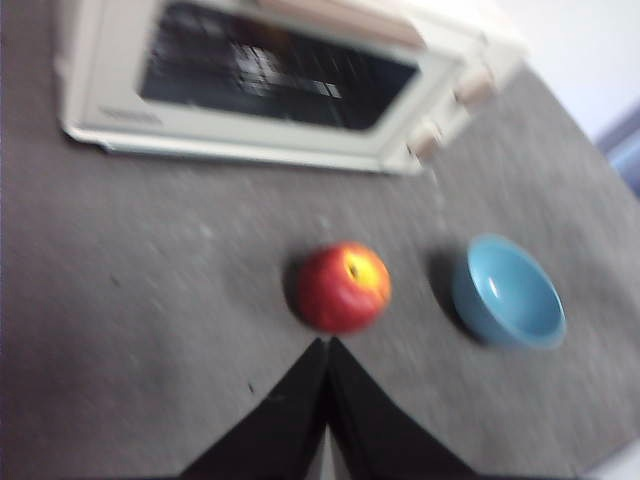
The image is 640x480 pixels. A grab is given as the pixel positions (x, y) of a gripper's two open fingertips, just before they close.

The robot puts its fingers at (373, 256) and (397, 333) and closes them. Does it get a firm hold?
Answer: No

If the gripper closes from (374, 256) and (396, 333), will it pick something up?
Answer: No

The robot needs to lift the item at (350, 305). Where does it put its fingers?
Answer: [[302, 252], [377, 330]]

